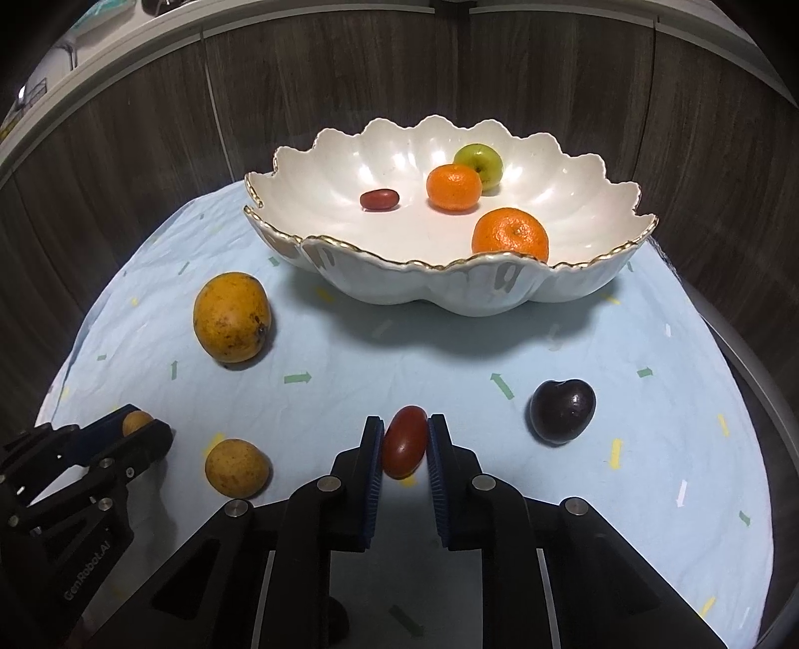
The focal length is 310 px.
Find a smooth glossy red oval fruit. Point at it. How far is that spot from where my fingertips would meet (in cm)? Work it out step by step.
Where the fingertips would meet: at (406, 427), depth ~ 12.9 cm
Smooth glossy red oval fruit: at (405, 442), depth ~ 10.9 cm
Forward = object depth - fingertip depth = 10.9 - 12.9 = -2.0 cm
Right of the fingertips ~ -0.1 cm
Down from the fingertips ~ 0.0 cm
Straight-line distance = sqrt(forward**2 + right**2 + down**2) = sqrt((-2.0)**2 + (-0.1)**2 + 0.0**2) = 2.0 cm
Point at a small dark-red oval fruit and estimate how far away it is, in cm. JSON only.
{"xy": [380, 198], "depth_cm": 23.1}
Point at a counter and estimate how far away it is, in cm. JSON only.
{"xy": [624, 499], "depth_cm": 9.5}
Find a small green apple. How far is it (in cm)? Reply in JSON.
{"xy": [481, 159], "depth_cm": 23.1}
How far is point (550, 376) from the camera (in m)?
0.141
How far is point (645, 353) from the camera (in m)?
0.142
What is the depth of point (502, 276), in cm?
10.1
